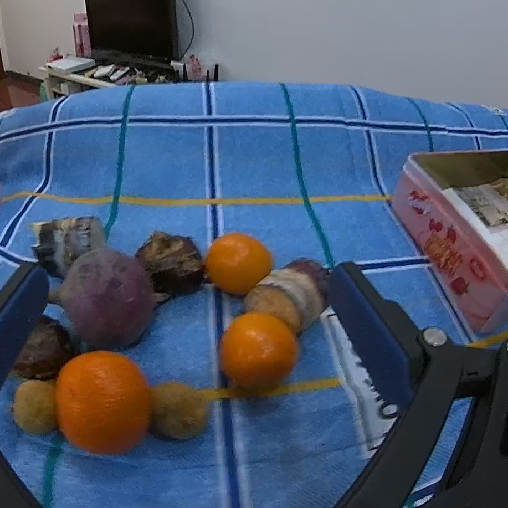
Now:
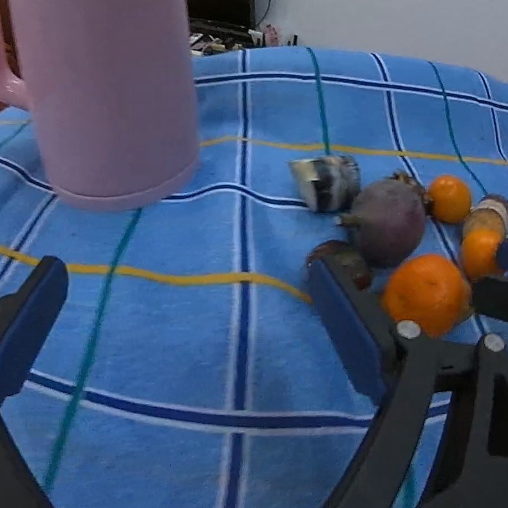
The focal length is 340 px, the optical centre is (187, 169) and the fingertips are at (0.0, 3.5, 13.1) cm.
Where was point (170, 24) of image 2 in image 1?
out of view
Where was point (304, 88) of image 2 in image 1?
[110, 133]
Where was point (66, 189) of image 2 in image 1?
out of view
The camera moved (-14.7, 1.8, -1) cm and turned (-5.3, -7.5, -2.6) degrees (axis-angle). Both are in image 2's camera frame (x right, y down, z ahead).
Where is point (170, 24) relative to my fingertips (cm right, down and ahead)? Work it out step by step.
In image 1: out of view, so can't triangulate
Depth by eye: about 20.8 cm
Right of the camera: about -1.1 cm
Down from the camera: about -9.5 cm
From the fingertips = (right, down, depth) - fingertips = (-1.1, -9.5, 20.8) - (0.0, 3.5, 13.1) = (-1.1, -13.0, 7.7) cm
Is that point where the fingertips would close? no
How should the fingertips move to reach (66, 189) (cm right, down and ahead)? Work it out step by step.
In image 1: out of view, so can't triangulate
Depth by eye: about 25.0 cm
Right of the camera: about -9.3 cm
Down from the camera: about 1.6 cm
From the fingertips = (right, down, depth) - fingertips = (-9.3, 1.6, 25.0) - (0.0, 3.5, 13.1) = (-9.3, -1.9, 11.9) cm
Is that point where the fingertips would close? no
